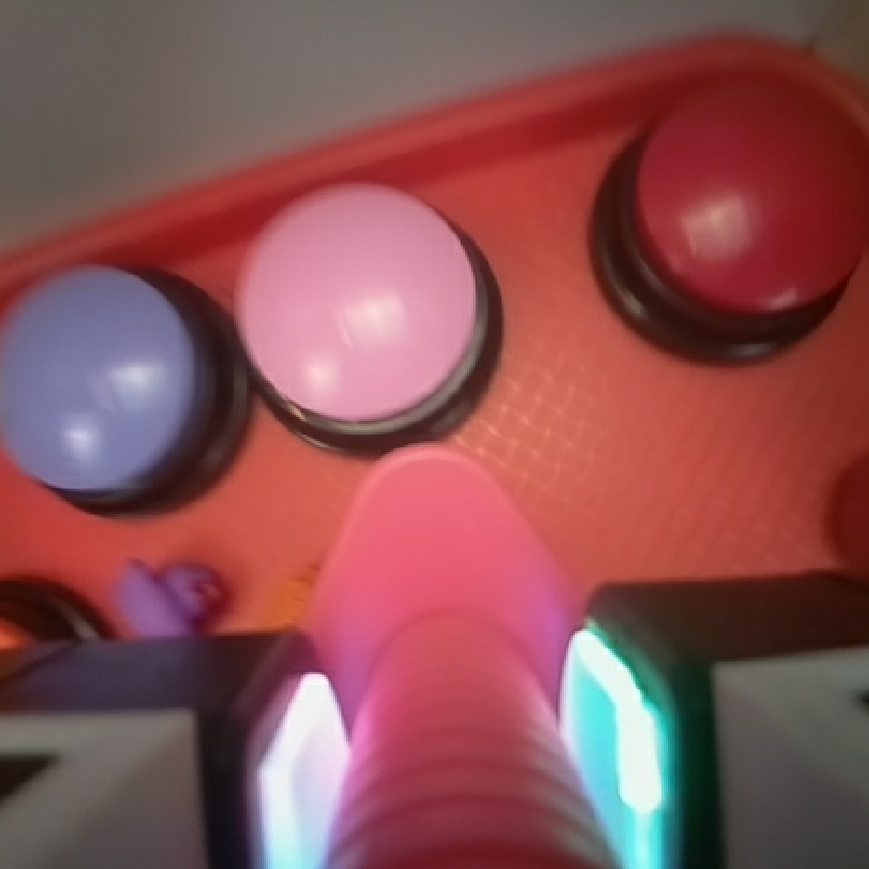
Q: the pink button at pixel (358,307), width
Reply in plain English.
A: In reality, the pink button at pixel (358,307) is 0.072 m wide.
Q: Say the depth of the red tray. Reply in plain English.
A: The depth at the red tray is 0.208 m.
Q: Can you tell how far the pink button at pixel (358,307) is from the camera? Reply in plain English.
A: From the lens, the pink button at pixel (358,307) is about 0.182 m away.
